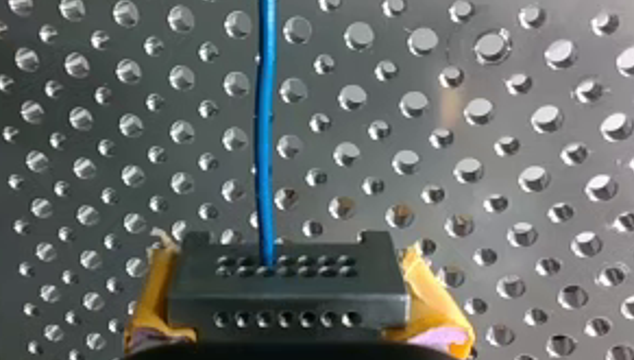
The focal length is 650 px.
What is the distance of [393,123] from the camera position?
217mm

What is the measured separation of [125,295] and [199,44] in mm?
111

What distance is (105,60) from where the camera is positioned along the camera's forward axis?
228 millimetres

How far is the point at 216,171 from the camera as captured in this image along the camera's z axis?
236 millimetres

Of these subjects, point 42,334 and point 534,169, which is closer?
point 534,169

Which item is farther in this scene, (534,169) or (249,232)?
(249,232)

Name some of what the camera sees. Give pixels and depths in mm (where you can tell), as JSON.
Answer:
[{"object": "blue cable", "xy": [266, 97]}, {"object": "perforated table", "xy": [519, 173], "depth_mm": 216}]

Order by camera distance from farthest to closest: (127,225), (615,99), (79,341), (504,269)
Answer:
(79,341)
(127,225)
(504,269)
(615,99)

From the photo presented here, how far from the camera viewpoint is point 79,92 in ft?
0.771

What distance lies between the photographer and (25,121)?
0.244 m

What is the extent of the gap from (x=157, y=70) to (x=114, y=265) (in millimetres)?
85

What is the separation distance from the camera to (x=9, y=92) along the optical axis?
24.1 centimetres

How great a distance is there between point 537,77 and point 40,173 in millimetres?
183

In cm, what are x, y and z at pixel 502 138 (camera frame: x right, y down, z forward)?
(5.9, -1.3, 21.5)

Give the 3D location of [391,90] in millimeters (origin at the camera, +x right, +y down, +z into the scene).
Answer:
(24, -29, 213)

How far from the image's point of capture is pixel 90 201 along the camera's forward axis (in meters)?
0.252

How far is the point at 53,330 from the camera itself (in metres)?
0.283

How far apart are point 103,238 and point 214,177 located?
0.188 feet
